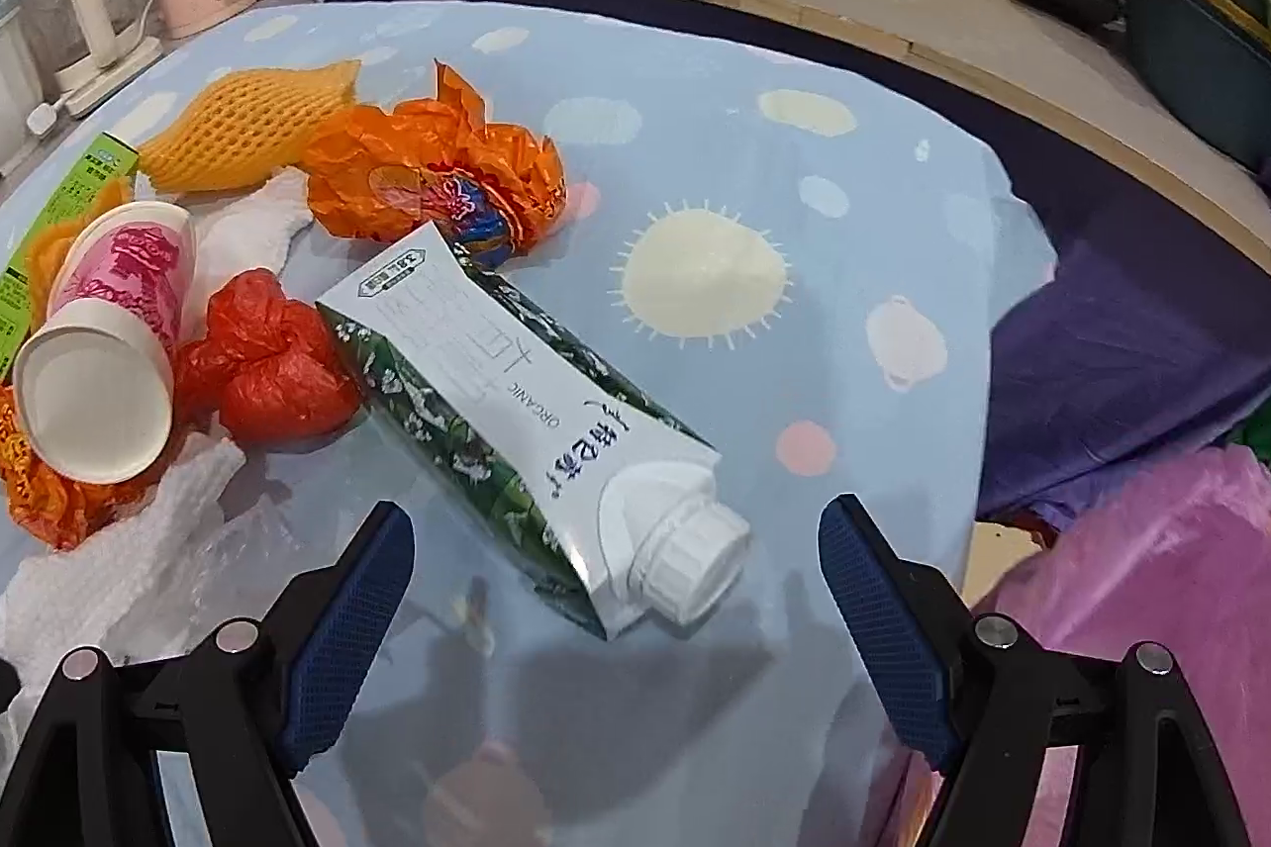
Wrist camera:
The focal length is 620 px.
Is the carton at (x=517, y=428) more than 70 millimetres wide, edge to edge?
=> No
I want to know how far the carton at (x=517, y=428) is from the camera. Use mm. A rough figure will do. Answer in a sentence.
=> The estimated depth of the carton at (x=517, y=428) from the camera is 139 millimetres.
